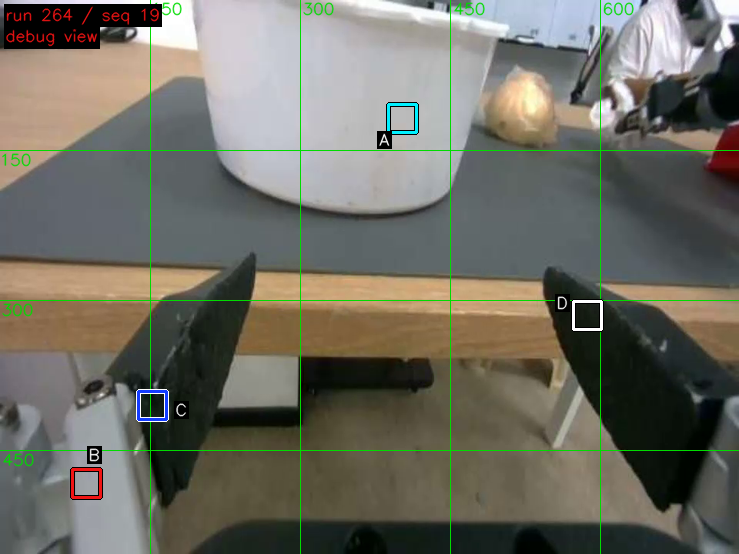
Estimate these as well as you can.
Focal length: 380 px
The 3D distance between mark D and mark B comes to 11.8 centimeters.
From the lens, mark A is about 20.5 centimeters away.
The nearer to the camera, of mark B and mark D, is mark B.
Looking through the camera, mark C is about 7.4 centimeters away.
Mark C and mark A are 16.8 centimeters apart.
